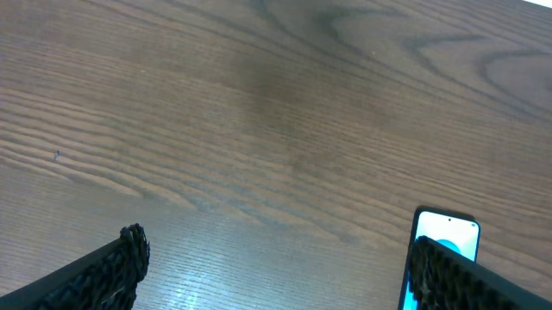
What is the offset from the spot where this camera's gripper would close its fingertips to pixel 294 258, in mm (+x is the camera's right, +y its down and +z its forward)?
(19, 80, 213)

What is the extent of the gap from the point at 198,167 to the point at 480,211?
1.097ft

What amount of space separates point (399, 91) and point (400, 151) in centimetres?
7.3

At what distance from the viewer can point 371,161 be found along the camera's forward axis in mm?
326

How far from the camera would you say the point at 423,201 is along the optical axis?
0.327 m

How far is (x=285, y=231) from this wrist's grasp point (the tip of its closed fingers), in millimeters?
221

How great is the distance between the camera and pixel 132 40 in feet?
1.045

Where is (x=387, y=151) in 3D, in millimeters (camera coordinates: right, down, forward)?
(129, -5, 329)

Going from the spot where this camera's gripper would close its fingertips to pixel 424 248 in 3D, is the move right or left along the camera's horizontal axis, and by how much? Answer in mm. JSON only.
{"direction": "right", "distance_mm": 49}

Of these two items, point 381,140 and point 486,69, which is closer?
point 381,140

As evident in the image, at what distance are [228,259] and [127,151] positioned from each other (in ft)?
0.531

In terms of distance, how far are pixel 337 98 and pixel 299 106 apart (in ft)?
0.153

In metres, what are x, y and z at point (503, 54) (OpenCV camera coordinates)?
(0.289, -0.129, 0.355)

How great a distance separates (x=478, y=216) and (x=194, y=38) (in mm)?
396

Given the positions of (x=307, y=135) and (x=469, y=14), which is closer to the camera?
(x=307, y=135)

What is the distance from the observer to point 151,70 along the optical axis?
317 millimetres

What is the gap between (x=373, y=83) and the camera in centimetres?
33.7

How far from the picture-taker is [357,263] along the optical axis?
31.3 cm

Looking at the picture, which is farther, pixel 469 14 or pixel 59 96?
pixel 469 14

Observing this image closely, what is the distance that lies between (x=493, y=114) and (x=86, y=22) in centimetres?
49.8

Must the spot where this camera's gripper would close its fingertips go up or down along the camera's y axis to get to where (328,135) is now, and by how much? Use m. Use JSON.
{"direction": "up", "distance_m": 0.057}

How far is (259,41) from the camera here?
0.331 metres

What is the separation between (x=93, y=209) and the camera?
296mm

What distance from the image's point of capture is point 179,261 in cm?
29.8

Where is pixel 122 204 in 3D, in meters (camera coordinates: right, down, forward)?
(-0.167, 0.053, 0.299)
